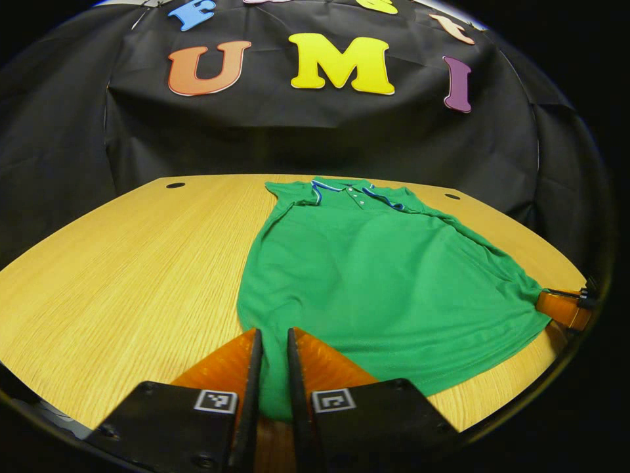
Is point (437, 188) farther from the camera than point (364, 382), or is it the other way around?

Point (437, 188).

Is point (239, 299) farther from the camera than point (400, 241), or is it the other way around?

Point (400, 241).

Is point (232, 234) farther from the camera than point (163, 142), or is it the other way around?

Point (163, 142).

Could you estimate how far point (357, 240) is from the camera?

27.4 cm.

